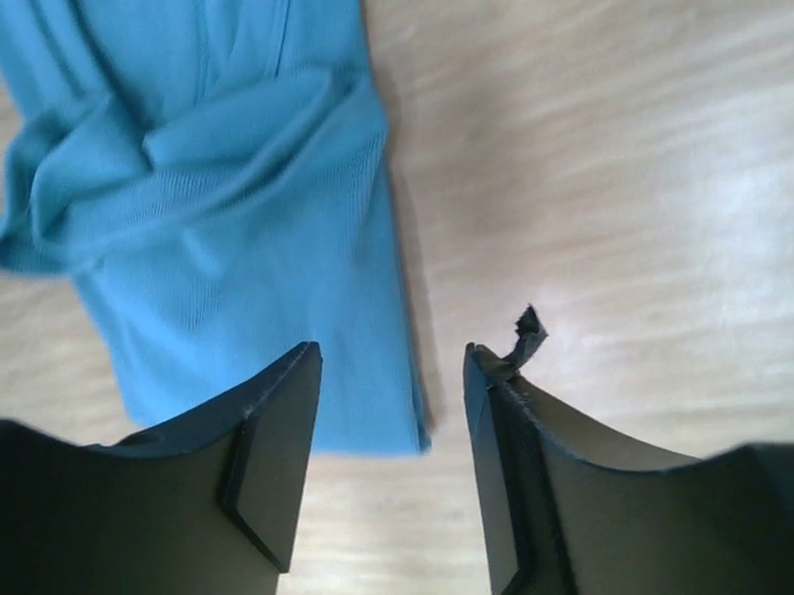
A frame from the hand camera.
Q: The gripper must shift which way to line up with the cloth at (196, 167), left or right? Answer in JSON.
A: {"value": "left"}
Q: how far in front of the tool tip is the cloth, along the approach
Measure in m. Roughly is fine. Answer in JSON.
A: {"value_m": 0.08}
